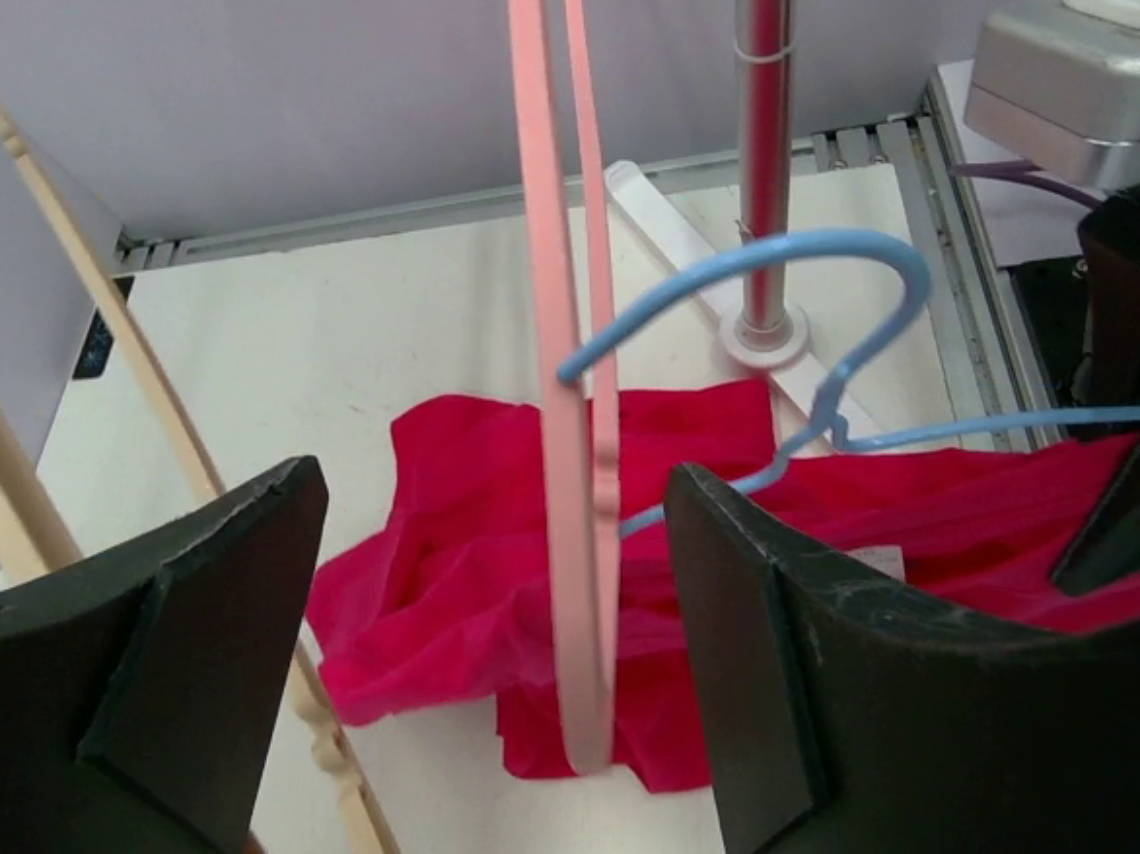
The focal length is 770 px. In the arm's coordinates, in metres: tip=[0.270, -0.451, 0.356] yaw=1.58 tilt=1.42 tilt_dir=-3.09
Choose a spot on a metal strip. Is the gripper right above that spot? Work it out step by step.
Metal strip: pixel (958, 362)
Where the gripper would land: (655, 698)
Error right in the picture ~ 0.203 m
Error up in the picture ~ 0.201 m
Picture right, in the arm's axes = (cos(yaw), sin(yaw)) = (cos(1.58), sin(1.58)) = (-0.009, 1.000)
Picture up, in the arm's axes = (-sin(yaw), cos(yaw)) = (-1.000, -0.009)
Move = error right * picture right + error up * picture up = 0.203 * (-0.009, 1.000) + 0.201 * (-1.000, -0.009) = (-0.203, 0.201) m
Goal = tip + move = (0.270, -0.451) + (-0.203, 0.201) = (0.067, -0.250) m
Distance to move = sqrt((-0.203)**2 + 0.201**2) = 0.286 m
Lined up (within 0.02 m)? 0.286 >= 0.02, so no
